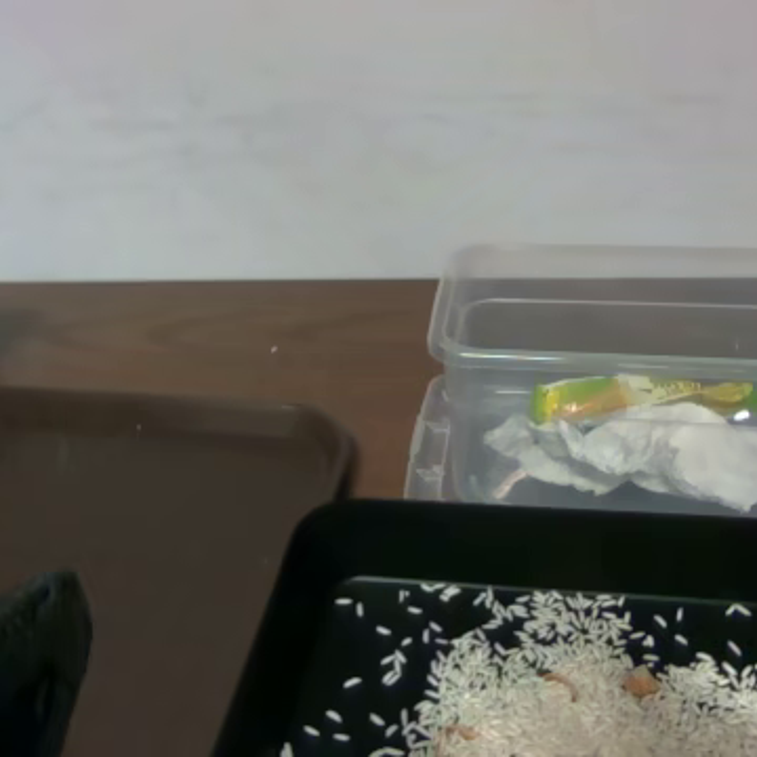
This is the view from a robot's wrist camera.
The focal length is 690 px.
Operator: How deep is the black tray at (x=371, y=547) relative to the fingertips, in the gripper's pointing direction? Tell me briefly.
Robot: Looks like 7.1 in.
Operator: How far do I shift left or right to line up with the black tray at (x=371, y=547)? Answer in a sentence.
Robot: It's 0.7 in to the left.
